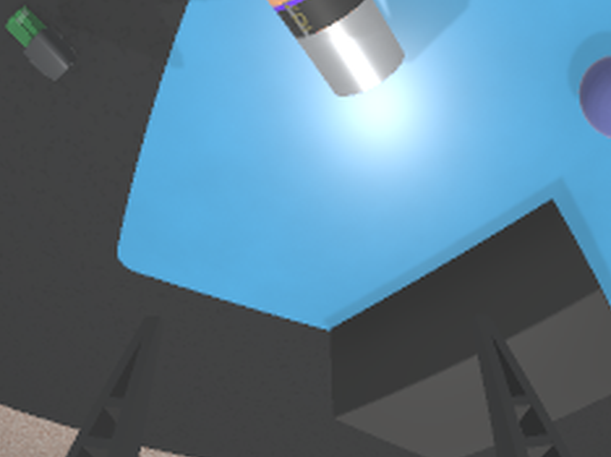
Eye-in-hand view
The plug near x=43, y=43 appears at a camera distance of 17 cm.
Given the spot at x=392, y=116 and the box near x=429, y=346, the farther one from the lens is the box near x=429, y=346.
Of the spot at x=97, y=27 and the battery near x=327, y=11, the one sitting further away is the spot at x=97, y=27.
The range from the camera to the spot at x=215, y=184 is 24 cm.
